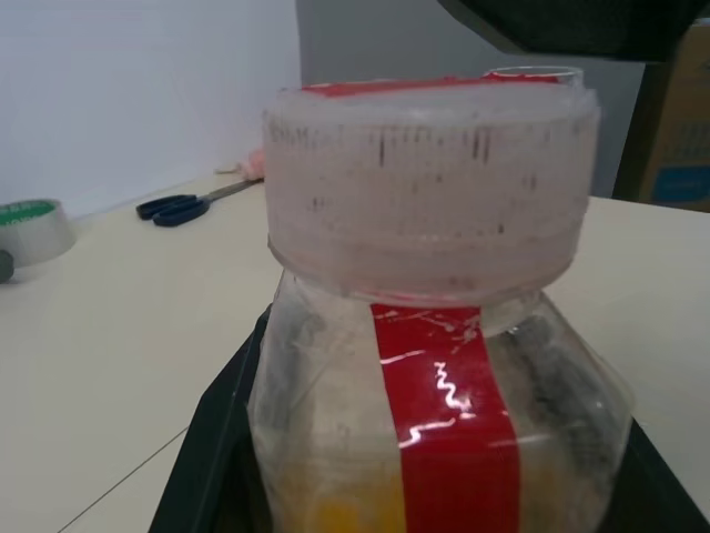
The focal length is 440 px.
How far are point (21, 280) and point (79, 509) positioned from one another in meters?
0.282

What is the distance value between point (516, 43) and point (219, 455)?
7.9 centimetres

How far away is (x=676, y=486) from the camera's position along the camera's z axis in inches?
2.48

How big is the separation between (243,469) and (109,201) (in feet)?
1.929

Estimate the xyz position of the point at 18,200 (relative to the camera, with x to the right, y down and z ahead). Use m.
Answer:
(-0.369, -0.076, 0.471)

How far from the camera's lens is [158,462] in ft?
0.731

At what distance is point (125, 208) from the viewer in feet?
1.829

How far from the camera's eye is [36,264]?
423mm

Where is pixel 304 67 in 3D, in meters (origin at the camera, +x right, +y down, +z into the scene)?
(-0.090, -0.358, 0.768)

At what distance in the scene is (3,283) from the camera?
39.3 cm

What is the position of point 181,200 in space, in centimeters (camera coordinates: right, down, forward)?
(-21.6, -8.6, 54.1)

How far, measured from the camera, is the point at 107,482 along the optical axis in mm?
215

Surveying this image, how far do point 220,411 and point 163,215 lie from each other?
477 millimetres

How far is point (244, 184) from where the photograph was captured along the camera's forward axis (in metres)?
0.609

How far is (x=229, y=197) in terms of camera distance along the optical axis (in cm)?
57.5

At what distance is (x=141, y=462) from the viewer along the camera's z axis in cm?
22.4
